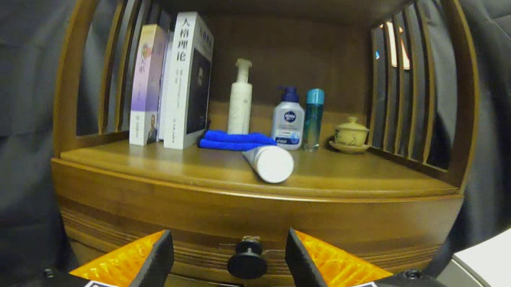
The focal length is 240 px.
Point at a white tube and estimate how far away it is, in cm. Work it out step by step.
Location: (271, 159)
Endpoints: (255, 171), (286, 150)
Apparent span = sqrt((286 - 255)**2 + (171 - 150)**2) = 37 px
Real span ~ 3.8 cm
Depth = focal length * real span / apparent span = 240 * 3.8 / 37 = 24.6 cm
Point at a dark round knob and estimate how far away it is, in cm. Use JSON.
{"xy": [245, 262], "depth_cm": 16.9}
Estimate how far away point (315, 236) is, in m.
0.209
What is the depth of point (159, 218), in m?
0.225
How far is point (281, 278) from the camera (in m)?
0.209
